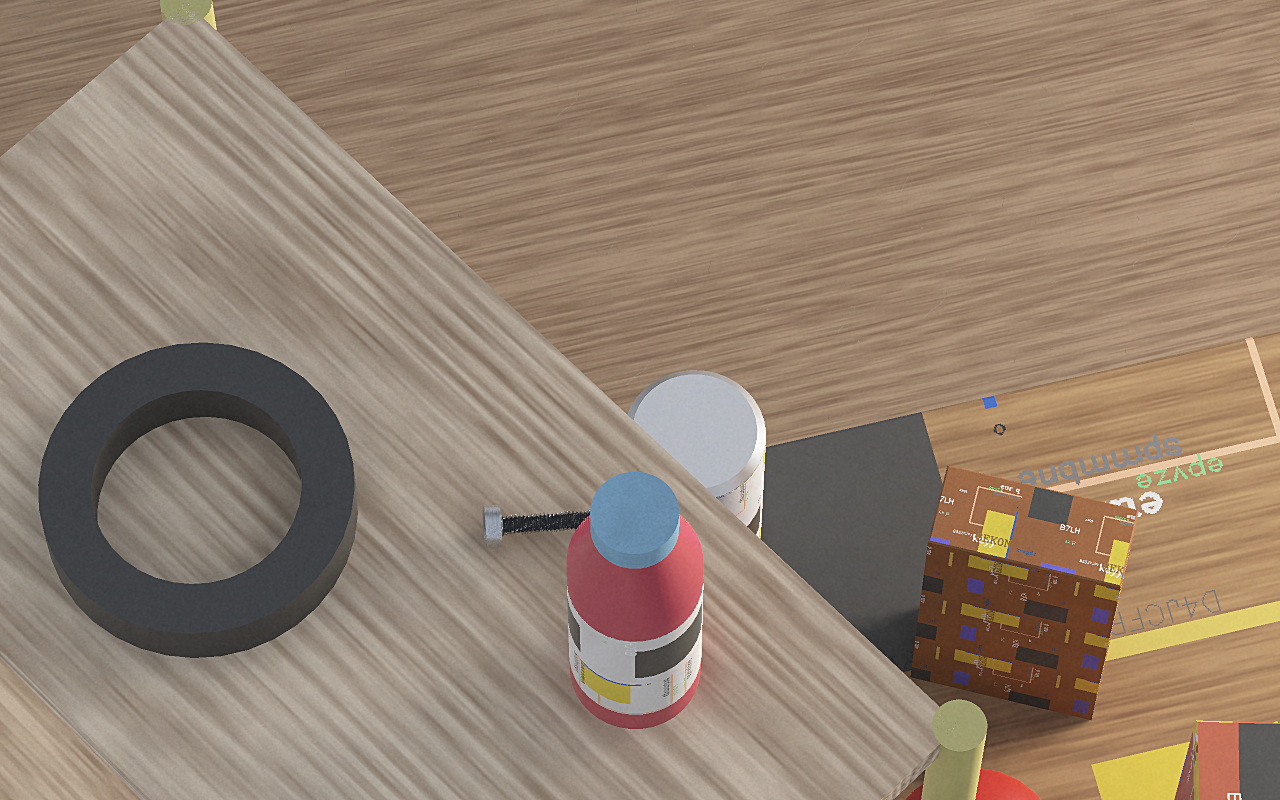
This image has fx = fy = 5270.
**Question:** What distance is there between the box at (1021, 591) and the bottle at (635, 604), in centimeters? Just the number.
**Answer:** 63

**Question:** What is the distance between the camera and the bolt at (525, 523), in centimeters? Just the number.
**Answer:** 191

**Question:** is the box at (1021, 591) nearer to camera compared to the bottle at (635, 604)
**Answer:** no

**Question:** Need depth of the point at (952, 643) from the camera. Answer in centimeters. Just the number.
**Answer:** 247

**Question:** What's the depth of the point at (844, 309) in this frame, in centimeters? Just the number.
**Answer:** 331

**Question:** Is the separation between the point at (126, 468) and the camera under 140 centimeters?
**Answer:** no

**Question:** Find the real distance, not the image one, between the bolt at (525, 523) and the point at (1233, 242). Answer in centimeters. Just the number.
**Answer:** 148

